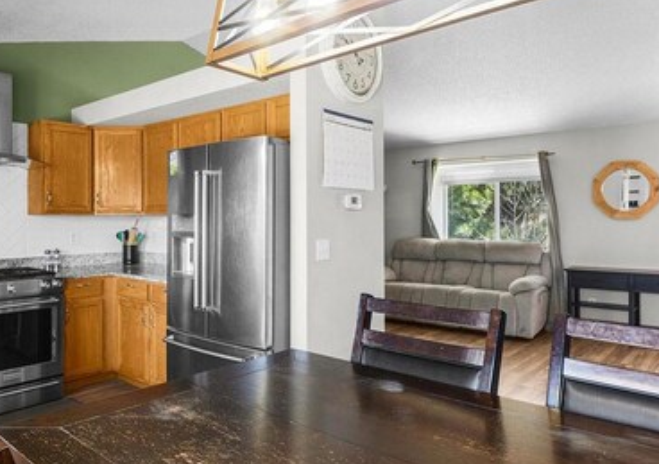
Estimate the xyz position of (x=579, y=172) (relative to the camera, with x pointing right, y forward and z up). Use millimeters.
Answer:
(2928, 6999, 719)

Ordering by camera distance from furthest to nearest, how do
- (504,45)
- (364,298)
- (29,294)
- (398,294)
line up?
1. (398,294)
2. (504,45)
3. (29,294)
4. (364,298)

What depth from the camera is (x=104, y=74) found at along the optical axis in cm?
456

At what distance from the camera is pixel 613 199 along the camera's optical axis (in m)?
6.78

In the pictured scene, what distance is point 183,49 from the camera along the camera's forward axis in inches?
181

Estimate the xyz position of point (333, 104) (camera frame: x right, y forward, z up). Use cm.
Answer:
(1, 311, 72)

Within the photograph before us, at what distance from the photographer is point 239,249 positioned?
296 cm

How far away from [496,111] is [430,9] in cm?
251

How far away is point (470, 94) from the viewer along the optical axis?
5569 millimetres

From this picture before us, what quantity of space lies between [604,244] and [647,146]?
1.18 meters

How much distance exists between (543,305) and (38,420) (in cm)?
591

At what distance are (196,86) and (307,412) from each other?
8.57 ft

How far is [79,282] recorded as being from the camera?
4.04 meters

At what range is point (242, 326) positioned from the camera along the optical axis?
2963 mm

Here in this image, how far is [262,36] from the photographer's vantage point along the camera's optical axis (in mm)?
1377

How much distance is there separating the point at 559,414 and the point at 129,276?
3.32 metres

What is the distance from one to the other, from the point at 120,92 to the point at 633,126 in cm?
558

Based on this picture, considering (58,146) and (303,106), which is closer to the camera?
(303,106)

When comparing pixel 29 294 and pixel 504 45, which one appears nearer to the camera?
pixel 29 294

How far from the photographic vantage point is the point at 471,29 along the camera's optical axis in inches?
169

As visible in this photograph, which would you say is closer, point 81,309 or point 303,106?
point 303,106

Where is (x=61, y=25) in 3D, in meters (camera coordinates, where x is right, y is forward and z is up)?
(-1.93, 3.71, 1.48)

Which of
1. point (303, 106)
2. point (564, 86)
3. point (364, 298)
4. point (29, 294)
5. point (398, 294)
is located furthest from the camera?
point (398, 294)
